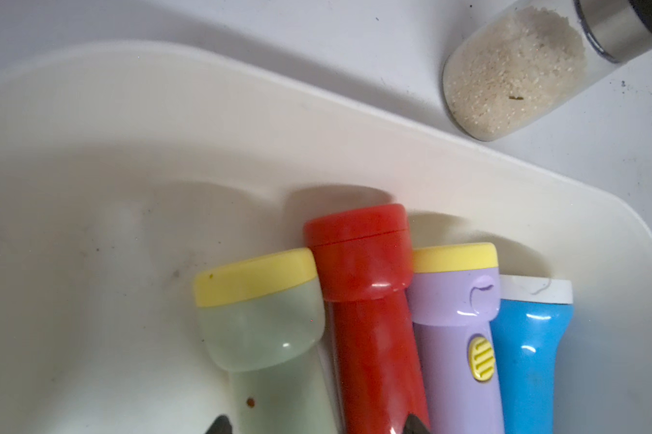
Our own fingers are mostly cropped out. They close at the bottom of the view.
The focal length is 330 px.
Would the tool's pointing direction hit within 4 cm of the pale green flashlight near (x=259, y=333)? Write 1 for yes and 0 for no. 1
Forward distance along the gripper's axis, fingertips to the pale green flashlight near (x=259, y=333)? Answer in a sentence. Counting only the direction the gripper points, the pale green flashlight near (x=259, y=333) is ahead of the jaw tips by 2.5 cm.
